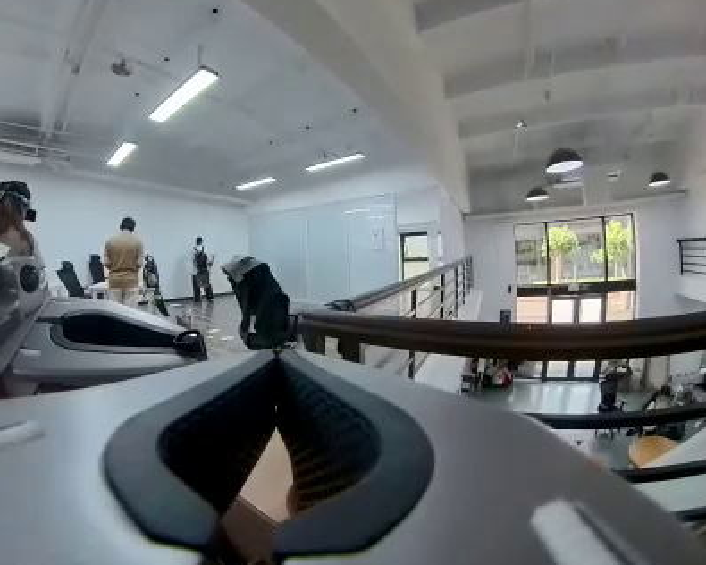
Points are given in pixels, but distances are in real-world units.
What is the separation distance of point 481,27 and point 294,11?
112.93 inches

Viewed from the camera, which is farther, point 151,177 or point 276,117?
point 151,177

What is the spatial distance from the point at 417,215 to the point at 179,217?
508.9 centimetres

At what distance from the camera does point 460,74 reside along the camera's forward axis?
3090mm

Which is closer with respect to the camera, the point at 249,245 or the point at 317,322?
the point at 317,322

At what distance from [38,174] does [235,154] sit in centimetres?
410.2

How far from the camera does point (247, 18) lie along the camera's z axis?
172.0cm

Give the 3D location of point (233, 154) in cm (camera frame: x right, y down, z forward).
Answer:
(-257.9, -279.4, 507.9)

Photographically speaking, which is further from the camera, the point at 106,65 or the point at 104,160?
the point at 104,160

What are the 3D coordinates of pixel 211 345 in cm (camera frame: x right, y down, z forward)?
(-174.9, 87.4, 316.2)

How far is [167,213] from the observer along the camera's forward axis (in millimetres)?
4813

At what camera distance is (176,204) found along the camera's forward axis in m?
4.94

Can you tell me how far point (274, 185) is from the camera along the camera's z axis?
5.54 m

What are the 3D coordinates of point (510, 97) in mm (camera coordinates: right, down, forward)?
(2620, -2687, 3479)

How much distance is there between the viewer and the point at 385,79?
1.21m

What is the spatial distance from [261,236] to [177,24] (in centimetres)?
452.6

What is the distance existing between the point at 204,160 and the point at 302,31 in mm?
5478

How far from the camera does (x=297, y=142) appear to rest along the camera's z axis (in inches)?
194.03

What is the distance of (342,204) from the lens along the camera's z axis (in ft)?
17.54

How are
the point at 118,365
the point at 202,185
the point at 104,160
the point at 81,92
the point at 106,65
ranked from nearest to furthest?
the point at 118,365 → the point at 106,65 → the point at 81,92 → the point at 104,160 → the point at 202,185

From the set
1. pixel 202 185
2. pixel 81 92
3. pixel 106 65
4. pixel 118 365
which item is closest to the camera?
pixel 118 365

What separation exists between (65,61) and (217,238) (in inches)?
184.08

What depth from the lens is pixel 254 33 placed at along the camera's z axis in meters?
1.94
